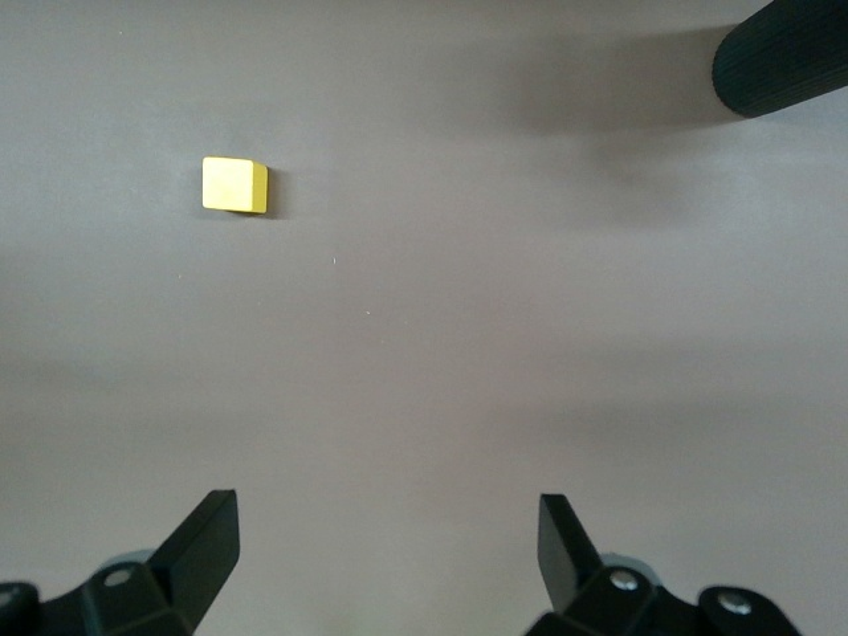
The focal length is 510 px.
Operator: After swapping the positions of the black ribbed cylinder near x=785, y=58 and the yellow block near x=233, y=182 in an editor, which side of the black ribbed cylinder near x=785, y=58 is the yellow block near x=233, y=182 on, right or left?
A. left
B. right
Robot: B
Operator: If a tracker's offset is estimated x minus true x (rightward positive), and it put the estimate on the yellow block near x=233, y=182 when the truth was the black ribbed cylinder near x=785, y=58, is the offset negative or positive?
A. positive
B. negative
Robot: B
